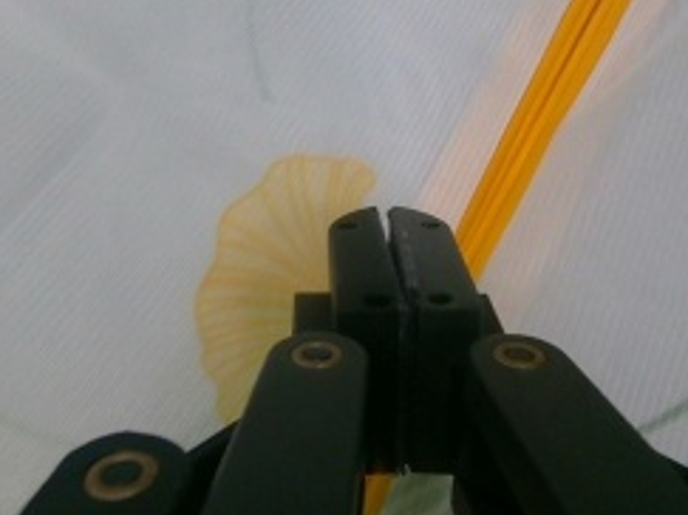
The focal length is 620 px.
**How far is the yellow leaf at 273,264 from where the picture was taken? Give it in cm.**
11.2

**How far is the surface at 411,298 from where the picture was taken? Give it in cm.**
7.9

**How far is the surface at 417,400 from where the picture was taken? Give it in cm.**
7.9

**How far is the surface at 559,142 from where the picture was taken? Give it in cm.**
12.6

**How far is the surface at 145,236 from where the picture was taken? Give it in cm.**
11.2

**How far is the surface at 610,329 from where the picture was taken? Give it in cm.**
11.5

